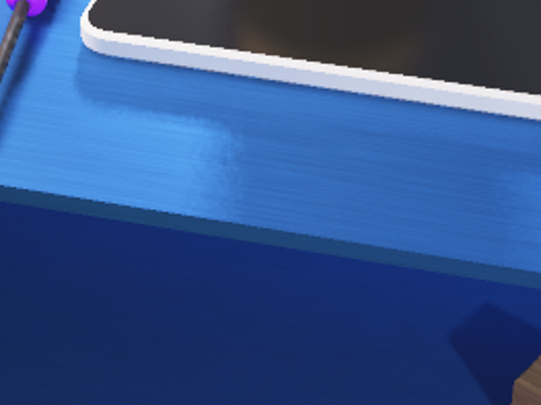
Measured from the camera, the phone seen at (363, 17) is 0.52 m away.
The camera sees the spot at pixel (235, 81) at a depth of 0.50 m.
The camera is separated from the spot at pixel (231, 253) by 0.77 m.
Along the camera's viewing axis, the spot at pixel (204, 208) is 0.46 m out.
